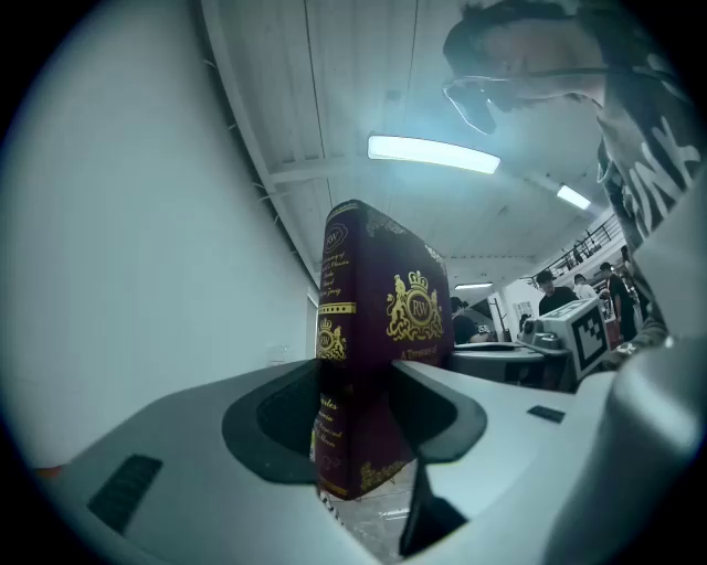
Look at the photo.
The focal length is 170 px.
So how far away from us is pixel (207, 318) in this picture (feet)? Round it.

3 ft.

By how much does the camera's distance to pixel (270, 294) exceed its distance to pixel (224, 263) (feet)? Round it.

Around 2 ft deeper.

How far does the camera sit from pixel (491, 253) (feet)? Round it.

Roughly 10 ft.

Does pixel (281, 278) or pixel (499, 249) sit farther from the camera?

The more distant is pixel (499, 249).

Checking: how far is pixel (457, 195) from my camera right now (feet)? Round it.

Close to 6 ft.

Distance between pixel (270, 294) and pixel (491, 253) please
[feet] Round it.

approx 14 ft

